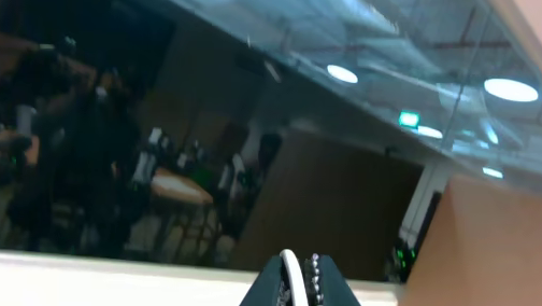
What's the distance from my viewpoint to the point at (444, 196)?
99.3 cm or so.
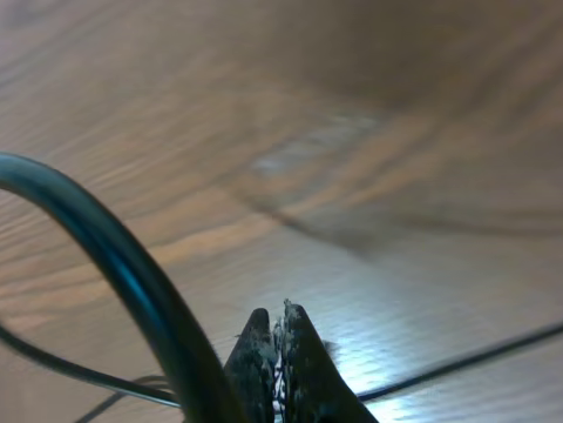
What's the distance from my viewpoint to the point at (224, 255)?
26.5 cm or so.
